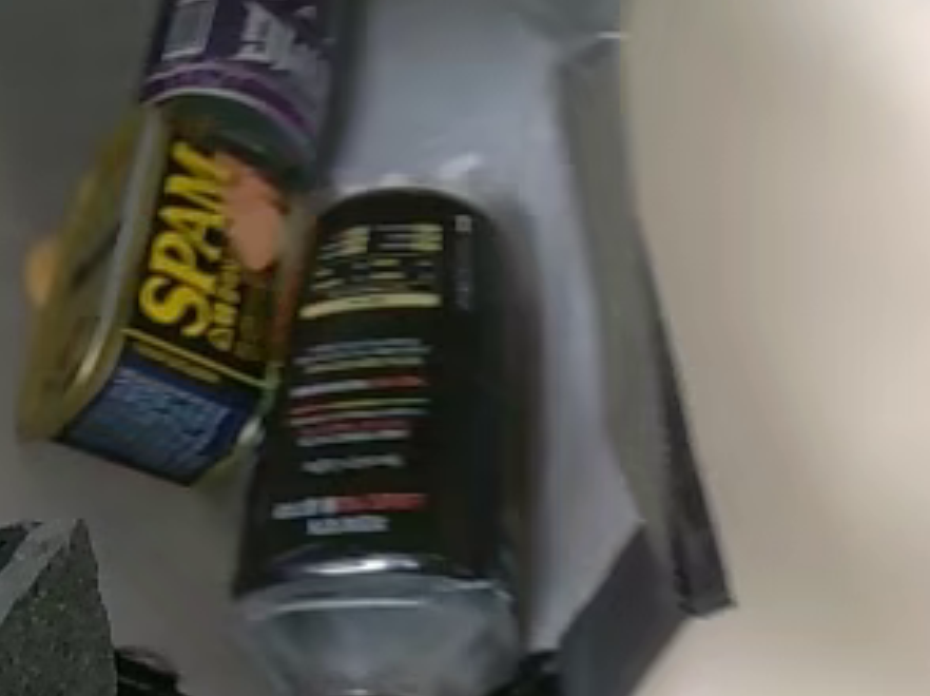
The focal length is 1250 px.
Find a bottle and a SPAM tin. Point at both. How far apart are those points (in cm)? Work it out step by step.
Bottle: pixel (378, 586), depth ≈ 28.2 cm
SPAM tin: pixel (166, 279), depth ≈ 33.2 cm
Difference in the image plane ≈ 10.2 cm
Depth difference = 33.2 − 28.2 = 5.0 cm
Distance = √(difference in the image plane² + depth difference²) = √(10.2² + 5.0²) = 11.4 cm
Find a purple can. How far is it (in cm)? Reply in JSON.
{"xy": [245, 49], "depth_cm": 37.2}
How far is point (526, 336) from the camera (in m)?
0.358
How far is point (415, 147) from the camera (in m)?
0.401
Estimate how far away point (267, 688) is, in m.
0.299
